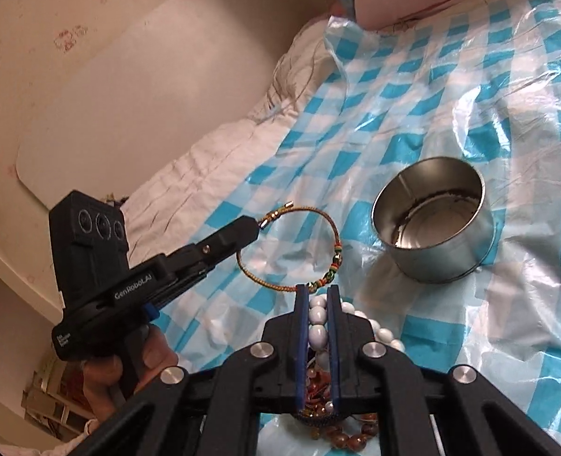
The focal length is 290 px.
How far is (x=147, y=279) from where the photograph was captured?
0.516ft

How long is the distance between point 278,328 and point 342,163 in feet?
1.185

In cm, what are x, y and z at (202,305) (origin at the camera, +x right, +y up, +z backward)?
(-11.3, -11.0, -39.5)

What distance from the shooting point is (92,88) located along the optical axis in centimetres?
70.2

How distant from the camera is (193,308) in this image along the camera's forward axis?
39.8 centimetres

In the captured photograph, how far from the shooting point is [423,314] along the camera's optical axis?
0.618 feet

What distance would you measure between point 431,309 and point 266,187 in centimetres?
37.7

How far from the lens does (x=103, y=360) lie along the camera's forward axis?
15.7 cm

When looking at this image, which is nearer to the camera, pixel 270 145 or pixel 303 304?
pixel 303 304

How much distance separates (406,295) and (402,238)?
0.199 ft

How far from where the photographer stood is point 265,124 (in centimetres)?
70.2

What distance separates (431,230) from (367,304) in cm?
8.9

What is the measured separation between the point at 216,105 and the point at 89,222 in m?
0.823

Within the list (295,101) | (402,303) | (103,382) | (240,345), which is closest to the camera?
(103,382)

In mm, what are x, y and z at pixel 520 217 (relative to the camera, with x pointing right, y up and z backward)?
(183, 8, -165)

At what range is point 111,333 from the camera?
157 millimetres

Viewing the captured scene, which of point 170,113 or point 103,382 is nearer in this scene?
point 103,382

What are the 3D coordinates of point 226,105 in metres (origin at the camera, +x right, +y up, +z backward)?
(-0.194, 0.416, -0.913)

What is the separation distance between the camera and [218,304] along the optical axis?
39.0 centimetres

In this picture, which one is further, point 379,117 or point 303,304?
point 379,117

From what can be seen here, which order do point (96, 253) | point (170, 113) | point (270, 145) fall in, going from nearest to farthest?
point (96, 253) → point (270, 145) → point (170, 113)

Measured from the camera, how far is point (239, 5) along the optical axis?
884mm

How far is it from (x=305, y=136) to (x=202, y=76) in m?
0.546
